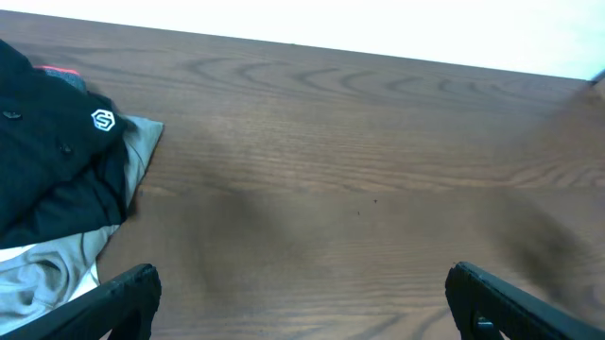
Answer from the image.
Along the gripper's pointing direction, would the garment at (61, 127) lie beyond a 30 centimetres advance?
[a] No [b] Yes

[a] No

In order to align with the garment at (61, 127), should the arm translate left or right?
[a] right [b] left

[b] left

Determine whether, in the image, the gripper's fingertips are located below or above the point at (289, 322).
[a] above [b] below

[a] above

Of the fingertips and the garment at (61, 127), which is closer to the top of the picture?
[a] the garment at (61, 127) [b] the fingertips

[a] the garment at (61, 127)

